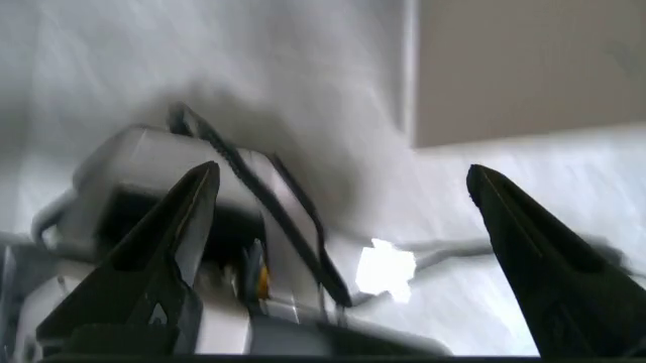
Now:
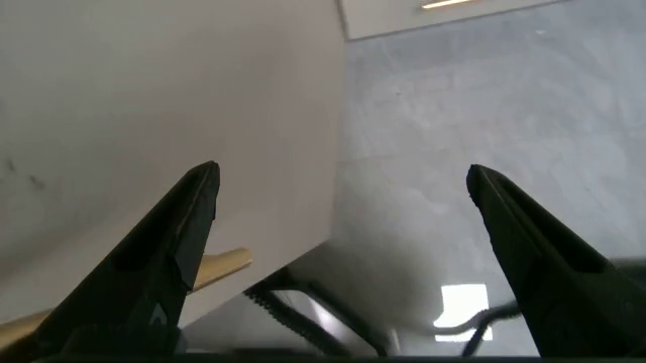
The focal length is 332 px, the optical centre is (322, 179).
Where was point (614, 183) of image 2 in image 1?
[590, 167]
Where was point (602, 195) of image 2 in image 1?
[577, 174]
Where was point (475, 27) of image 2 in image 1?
out of view
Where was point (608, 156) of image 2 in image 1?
[594, 144]
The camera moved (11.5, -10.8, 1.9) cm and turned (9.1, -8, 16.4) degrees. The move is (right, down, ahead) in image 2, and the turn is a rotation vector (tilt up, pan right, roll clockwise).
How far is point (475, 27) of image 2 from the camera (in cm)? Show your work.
Same point in image 1: out of view, so can't triangulate
Estimated depth: about 70.9 cm
